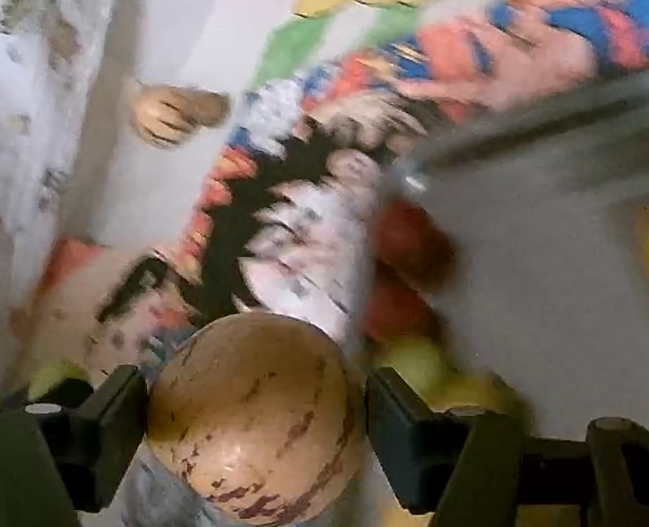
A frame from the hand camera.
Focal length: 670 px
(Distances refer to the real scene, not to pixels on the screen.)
pixel (172, 162) to pixel (265, 347) straight line: 40.2cm
distance from camera to pixel (265, 347): 13.7cm
camera-nearest of pixel (135, 423) and pixel (130, 116): Pixel (135, 423)
closer to viewer pixel (172, 162) vs pixel (527, 74): Pixel (527, 74)
